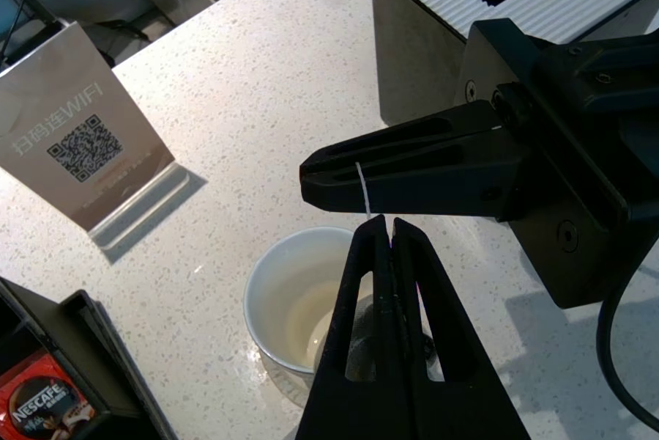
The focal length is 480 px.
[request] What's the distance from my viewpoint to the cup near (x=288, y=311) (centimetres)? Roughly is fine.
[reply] about 32 cm
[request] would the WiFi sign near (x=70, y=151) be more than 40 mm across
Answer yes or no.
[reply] yes
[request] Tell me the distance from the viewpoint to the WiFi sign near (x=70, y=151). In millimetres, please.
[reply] about 349 mm
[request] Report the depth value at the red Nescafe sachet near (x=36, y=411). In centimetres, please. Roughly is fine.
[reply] about 31 cm
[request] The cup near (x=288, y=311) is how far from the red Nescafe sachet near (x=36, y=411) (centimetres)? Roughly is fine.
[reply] about 18 cm
